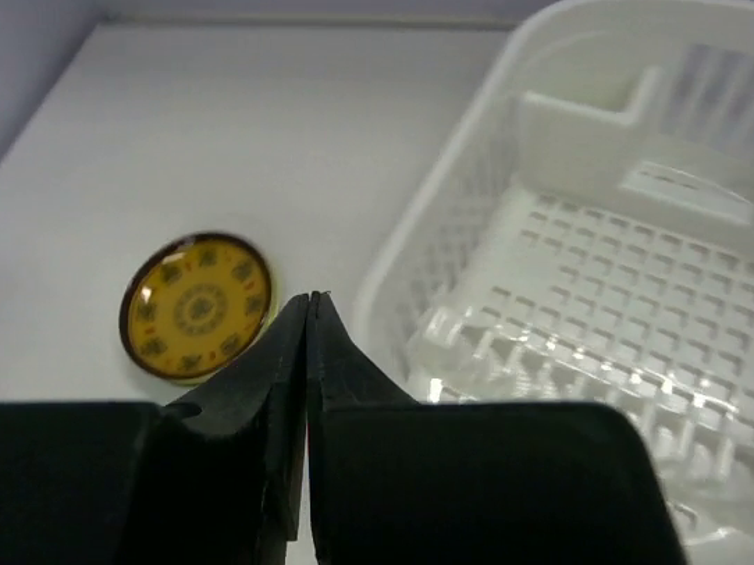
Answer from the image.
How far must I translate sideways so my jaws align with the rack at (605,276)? 23.9 cm right
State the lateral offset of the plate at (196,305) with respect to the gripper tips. 11.7 cm left
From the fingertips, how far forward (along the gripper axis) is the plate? 19.9 cm
